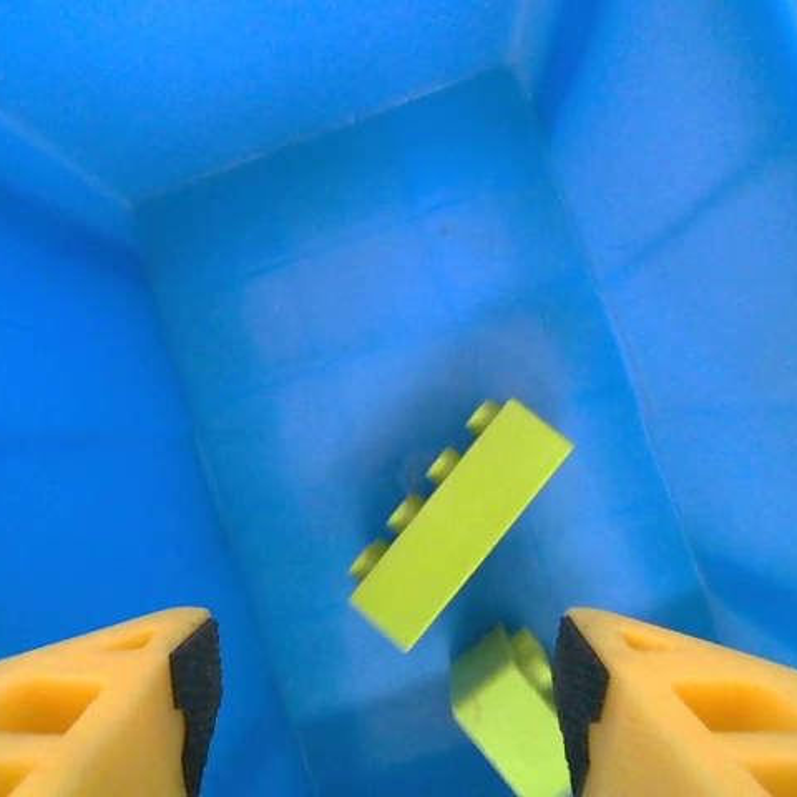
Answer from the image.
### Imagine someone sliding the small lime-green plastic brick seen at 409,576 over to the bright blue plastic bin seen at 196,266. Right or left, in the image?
left

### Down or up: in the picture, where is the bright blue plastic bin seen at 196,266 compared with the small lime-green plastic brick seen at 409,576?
up

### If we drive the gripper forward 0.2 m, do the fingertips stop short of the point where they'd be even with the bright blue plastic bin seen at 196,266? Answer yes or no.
no

